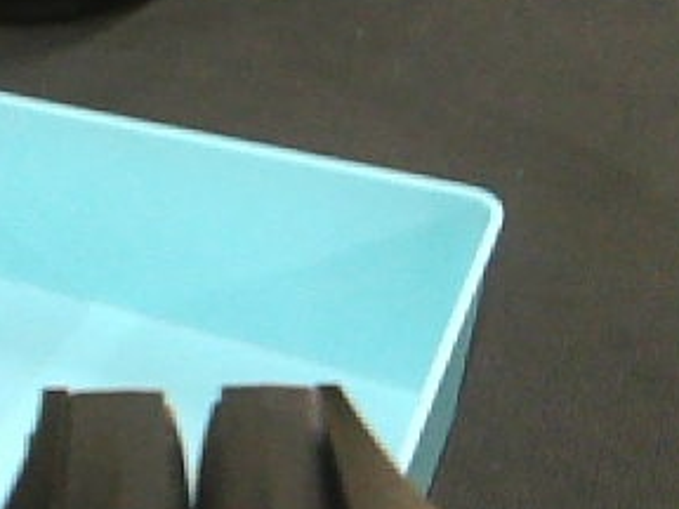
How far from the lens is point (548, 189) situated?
61.0 centimetres

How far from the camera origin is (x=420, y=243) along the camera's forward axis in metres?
0.445

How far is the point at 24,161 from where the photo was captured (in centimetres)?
47.5

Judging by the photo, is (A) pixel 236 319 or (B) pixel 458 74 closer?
(A) pixel 236 319

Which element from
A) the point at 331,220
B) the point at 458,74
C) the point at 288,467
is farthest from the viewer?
the point at 458,74

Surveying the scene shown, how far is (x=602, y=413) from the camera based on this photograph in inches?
18.95

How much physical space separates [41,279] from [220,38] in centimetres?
27.8

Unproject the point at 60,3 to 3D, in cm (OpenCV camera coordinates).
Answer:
(-18.2, -16.5, 74.2)

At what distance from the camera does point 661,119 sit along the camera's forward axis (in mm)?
667

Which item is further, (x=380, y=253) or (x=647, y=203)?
(x=647, y=203)

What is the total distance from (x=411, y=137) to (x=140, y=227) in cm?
21.7

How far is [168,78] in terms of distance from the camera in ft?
2.287

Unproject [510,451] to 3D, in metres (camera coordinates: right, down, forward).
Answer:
(0.063, 0.073, 0.463)

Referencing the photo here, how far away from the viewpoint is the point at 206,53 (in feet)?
2.376

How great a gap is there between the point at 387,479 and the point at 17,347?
1.352 feet

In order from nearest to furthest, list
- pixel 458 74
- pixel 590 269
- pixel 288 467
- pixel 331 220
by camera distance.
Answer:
pixel 288 467, pixel 331 220, pixel 590 269, pixel 458 74

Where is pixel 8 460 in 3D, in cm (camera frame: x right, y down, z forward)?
(-12.6, 7.9, 44.1)

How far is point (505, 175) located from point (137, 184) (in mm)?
229

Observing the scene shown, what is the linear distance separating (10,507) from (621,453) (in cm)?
39.7

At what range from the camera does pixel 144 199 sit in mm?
464

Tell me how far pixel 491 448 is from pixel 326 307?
8.1 centimetres

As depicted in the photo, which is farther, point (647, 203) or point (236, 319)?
point (647, 203)

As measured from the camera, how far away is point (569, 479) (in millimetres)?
454
